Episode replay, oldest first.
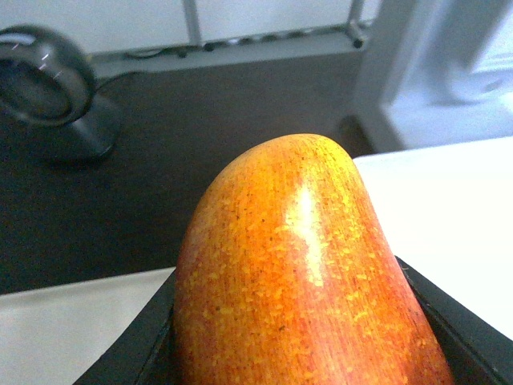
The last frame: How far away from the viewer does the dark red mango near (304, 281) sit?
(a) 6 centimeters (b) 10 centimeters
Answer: a
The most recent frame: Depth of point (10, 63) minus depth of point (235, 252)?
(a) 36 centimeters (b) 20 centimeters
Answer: b
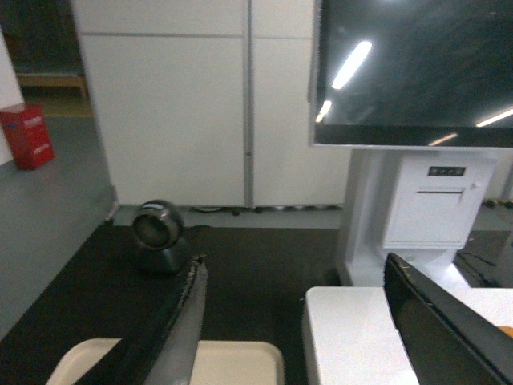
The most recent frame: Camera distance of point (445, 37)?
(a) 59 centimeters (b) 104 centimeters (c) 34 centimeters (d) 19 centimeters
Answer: c
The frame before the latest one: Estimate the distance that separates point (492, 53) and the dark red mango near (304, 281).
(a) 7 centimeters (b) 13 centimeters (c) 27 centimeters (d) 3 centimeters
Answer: c
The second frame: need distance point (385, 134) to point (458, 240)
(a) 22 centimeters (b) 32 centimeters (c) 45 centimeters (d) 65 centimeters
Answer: a
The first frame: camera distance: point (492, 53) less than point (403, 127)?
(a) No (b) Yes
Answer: b
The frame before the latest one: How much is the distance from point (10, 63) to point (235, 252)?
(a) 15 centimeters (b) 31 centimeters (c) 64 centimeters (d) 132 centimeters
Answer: b
